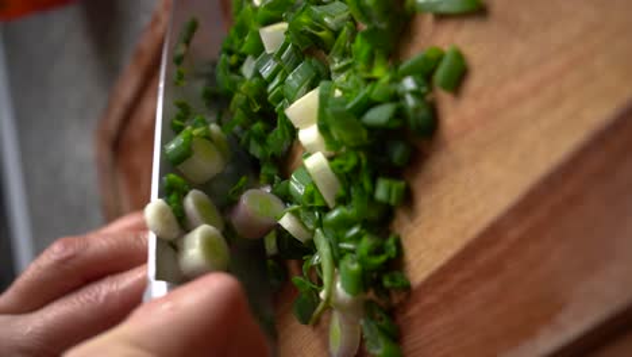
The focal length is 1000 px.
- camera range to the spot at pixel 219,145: 372 mm.
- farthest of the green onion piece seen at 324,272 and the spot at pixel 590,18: The green onion piece seen at 324,272.
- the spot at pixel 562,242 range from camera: 284 mm.
